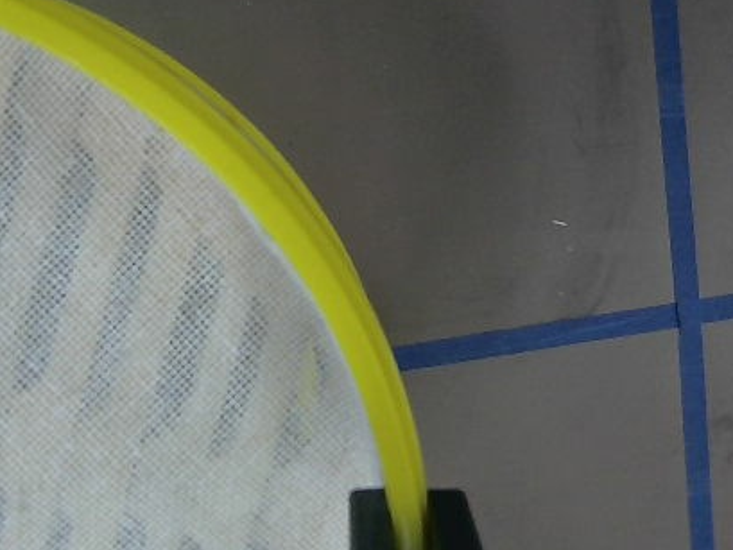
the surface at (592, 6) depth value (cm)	30
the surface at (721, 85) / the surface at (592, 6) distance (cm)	6
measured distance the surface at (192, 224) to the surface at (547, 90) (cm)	18
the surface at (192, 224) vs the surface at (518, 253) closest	surface at (192, 224)
